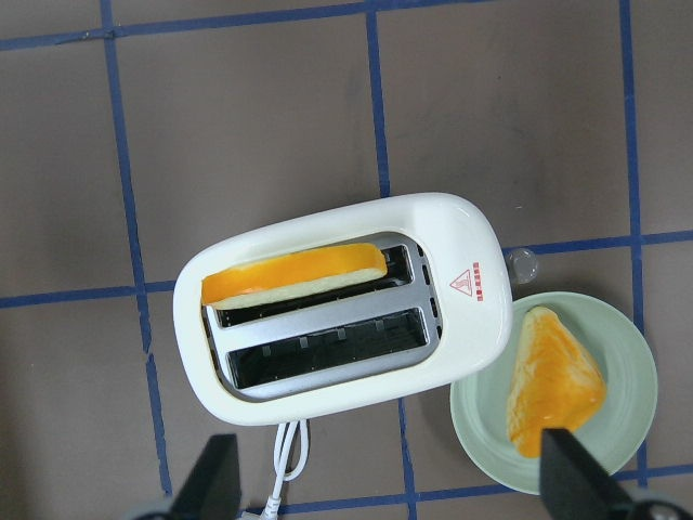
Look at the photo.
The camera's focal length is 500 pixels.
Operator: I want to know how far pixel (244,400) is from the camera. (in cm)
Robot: About 32.5 cm.
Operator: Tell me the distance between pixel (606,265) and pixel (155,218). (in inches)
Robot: 17.3 in
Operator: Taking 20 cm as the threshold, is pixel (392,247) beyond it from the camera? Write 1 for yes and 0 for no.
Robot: 1
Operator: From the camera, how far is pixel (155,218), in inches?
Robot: Pixel (155,218) sits about 18.7 in away.
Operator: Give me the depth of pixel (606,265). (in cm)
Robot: 48.9 cm, roughly.
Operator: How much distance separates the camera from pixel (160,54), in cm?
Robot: Estimated at 46.2 cm.
